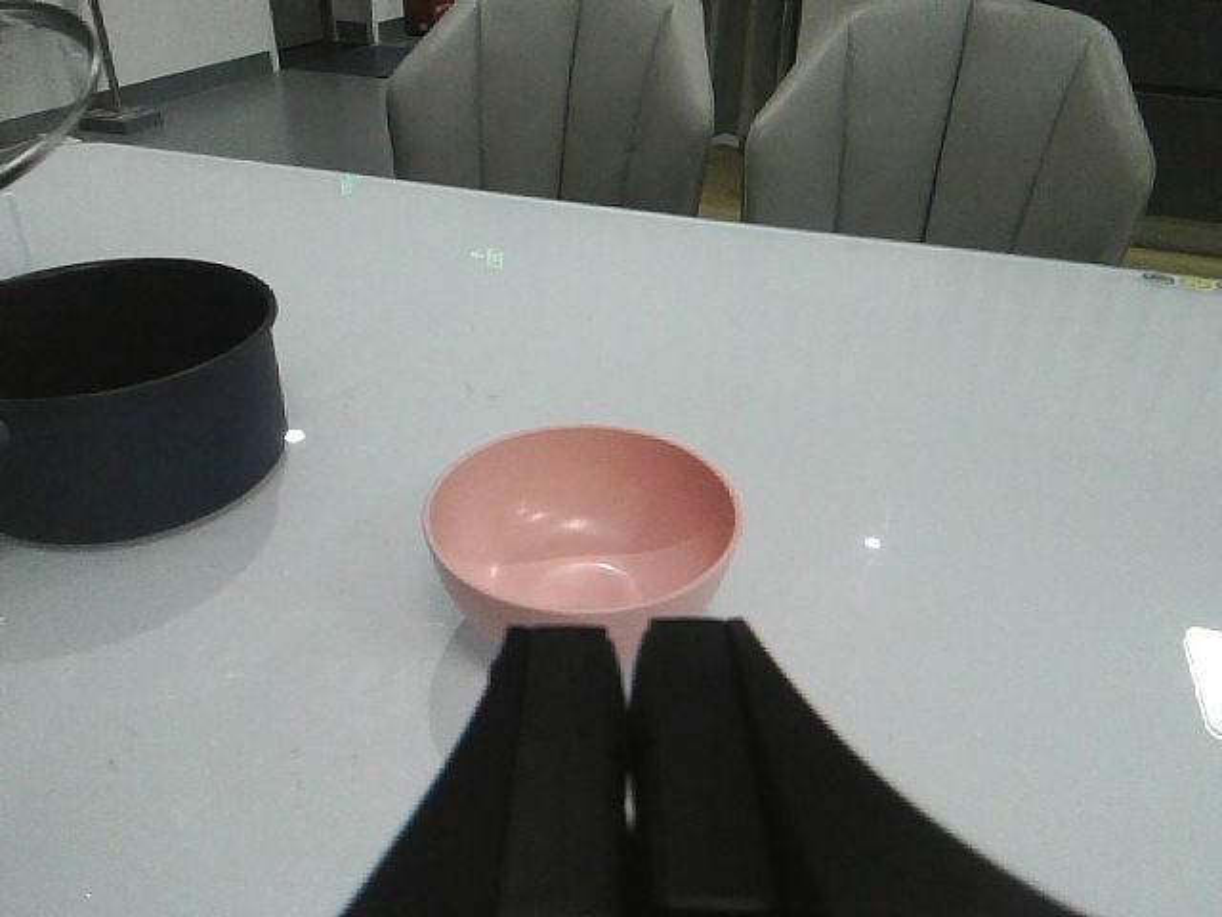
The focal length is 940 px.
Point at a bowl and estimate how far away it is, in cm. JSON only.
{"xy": [600, 526], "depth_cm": 45.9}
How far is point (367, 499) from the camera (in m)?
0.500
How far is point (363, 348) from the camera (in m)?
0.652
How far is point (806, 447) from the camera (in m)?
0.555
